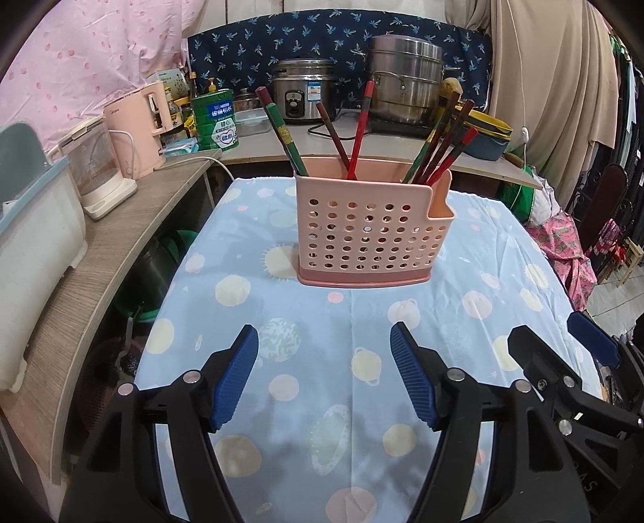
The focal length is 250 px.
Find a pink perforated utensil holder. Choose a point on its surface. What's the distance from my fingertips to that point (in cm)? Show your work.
Where the fingertips would meet: pixel (322, 325), depth: about 13.1 cm
Pink perforated utensil holder: pixel (372, 231), depth: about 25.7 cm
Forward = object depth - fingertip depth = 25.7 - 13.1 = 12.6 cm
Right of the fingertips: about 5.3 cm
Down from the fingertips: about -6.6 cm
Distance = sqrt(forward^2 + right^2 + down^2) = sqrt(12.6^2 + 5.3^2 + (-6.6)^2) = 15.2 cm
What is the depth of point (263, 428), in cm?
19.1
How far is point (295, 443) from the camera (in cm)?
18.2
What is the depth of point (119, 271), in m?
0.270
